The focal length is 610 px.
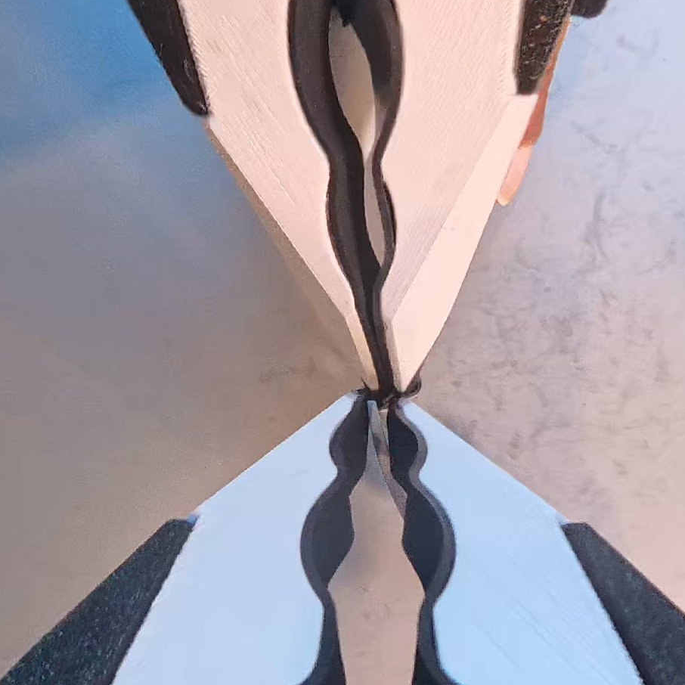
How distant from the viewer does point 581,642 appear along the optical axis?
0.068m

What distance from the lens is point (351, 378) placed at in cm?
17.1

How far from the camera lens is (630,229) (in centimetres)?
17.6

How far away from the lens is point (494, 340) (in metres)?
0.172

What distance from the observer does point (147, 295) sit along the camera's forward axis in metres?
0.179

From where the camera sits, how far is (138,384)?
0.174 m

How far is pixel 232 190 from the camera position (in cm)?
18.4

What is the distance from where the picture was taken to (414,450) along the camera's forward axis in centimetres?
11.7

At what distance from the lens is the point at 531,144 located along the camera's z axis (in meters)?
0.175
